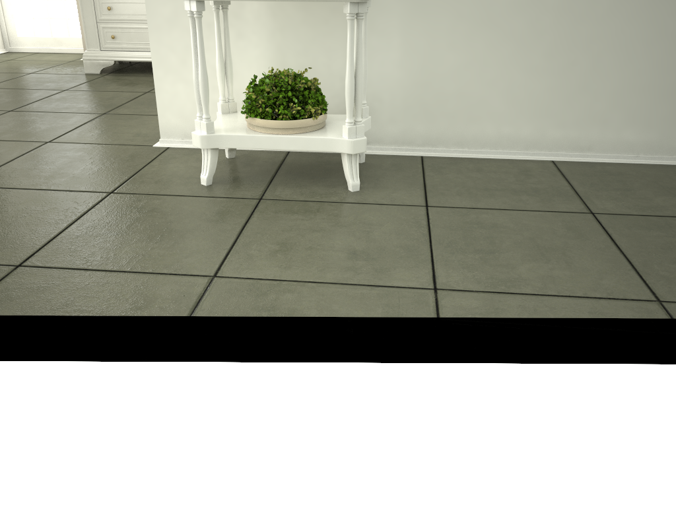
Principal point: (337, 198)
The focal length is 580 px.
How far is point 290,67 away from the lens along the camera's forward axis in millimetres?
2619

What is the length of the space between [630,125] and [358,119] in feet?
4.16

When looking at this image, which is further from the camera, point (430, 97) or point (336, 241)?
point (430, 97)

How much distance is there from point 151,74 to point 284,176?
8.80ft

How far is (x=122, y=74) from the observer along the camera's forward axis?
15.0 ft

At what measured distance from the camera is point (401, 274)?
5.45 feet

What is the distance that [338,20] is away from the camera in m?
2.52

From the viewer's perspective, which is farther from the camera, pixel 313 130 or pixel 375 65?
pixel 375 65

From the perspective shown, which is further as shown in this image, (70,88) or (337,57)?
(70,88)

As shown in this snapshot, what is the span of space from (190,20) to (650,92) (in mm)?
1926

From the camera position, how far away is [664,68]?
2.46 m

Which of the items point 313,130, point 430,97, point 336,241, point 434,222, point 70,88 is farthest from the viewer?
point 70,88

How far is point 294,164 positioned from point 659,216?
1434 mm

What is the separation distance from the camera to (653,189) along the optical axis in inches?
90.4

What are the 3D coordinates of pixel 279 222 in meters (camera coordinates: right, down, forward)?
(-0.20, 0.08, 1.99)

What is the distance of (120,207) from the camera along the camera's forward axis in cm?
210

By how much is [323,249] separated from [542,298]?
2.12ft

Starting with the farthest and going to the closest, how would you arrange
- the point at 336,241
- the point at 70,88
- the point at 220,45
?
the point at 70,88, the point at 220,45, the point at 336,241

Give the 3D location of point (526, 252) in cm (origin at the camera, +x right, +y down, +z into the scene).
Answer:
(58, 17, 179)

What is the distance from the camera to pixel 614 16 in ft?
7.89

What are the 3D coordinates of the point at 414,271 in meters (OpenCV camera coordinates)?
(0.22, 0.21, 1.67)

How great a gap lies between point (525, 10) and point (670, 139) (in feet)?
2.86

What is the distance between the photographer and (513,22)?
8.05ft
